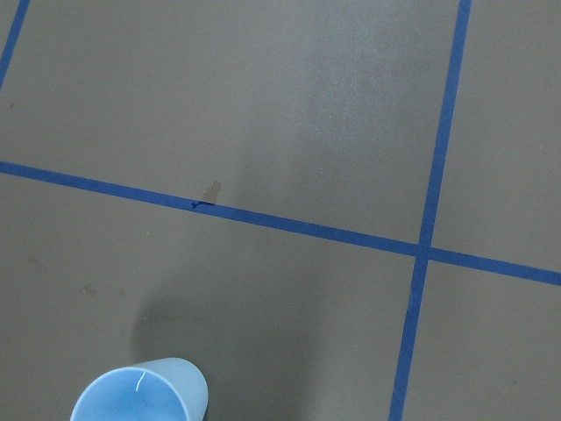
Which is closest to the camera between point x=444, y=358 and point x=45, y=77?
I'd say point x=444, y=358.
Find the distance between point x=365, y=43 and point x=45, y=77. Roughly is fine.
I get 0.29 meters.
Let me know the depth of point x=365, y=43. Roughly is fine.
0.35 meters from the camera.
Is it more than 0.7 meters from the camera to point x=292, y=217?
Nope
